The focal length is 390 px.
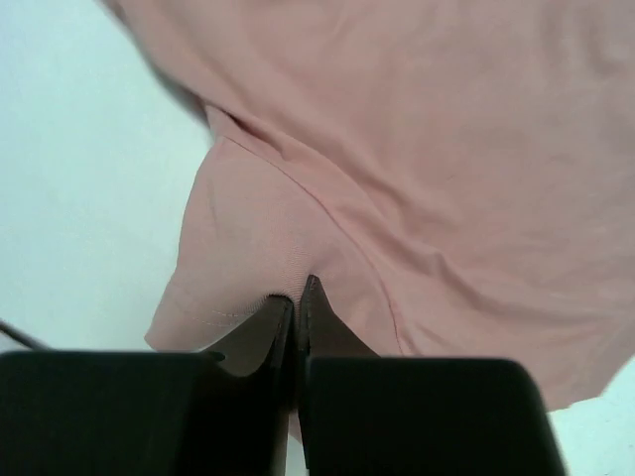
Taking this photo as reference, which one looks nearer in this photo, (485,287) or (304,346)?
(304,346)

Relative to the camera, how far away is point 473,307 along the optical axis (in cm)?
27.2

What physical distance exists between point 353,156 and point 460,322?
5.42 inches

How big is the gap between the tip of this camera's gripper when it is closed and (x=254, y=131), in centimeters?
14.7

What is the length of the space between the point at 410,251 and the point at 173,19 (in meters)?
0.223

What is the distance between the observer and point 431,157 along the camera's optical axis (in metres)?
0.275

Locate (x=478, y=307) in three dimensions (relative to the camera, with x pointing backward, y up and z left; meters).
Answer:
(-0.272, -0.045, -0.113)

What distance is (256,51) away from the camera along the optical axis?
268 millimetres

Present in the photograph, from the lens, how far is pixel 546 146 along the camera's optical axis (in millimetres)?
280

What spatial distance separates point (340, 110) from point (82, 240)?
20.0 cm

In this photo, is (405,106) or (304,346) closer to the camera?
(304,346)

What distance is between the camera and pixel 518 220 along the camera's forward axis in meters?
0.277

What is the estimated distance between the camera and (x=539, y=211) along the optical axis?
10.93 inches

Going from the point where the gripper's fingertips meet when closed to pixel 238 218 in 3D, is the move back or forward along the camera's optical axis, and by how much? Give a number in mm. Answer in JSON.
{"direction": "forward", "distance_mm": 58}

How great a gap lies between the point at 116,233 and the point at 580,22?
1.210 feet

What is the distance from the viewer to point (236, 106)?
0.847ft

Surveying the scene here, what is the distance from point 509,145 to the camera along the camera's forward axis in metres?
0.279

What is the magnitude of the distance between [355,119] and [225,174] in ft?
0.338

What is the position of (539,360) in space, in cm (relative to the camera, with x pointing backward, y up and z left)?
(-27.3, -8.3, -15.7)

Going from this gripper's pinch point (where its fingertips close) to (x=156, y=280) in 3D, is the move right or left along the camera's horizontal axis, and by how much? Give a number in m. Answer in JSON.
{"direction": "left", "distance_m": 0.104}

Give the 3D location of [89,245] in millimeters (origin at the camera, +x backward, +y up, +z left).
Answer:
(-265, -1, 157)

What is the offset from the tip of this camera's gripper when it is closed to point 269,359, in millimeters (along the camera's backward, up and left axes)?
(74, -6, 3)

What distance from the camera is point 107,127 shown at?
26.9 centimetres

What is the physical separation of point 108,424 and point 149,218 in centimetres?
25.9

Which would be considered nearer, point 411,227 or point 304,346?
point 304,346
